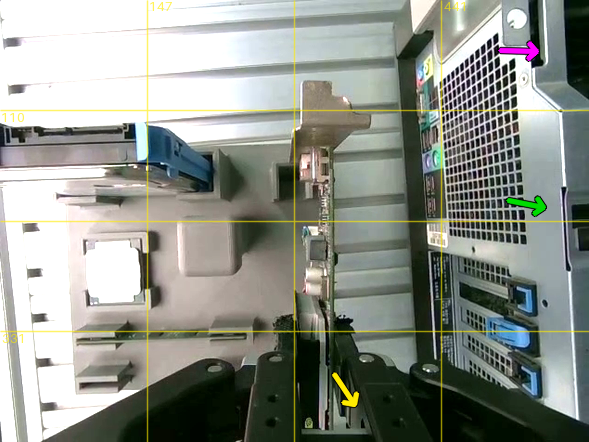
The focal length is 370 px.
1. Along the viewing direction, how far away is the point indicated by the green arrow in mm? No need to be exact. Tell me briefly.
Around 165mm.
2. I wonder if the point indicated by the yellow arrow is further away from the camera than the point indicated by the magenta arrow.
No.
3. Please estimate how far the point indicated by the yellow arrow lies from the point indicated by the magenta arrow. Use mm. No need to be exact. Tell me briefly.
Best guess: 175mm.
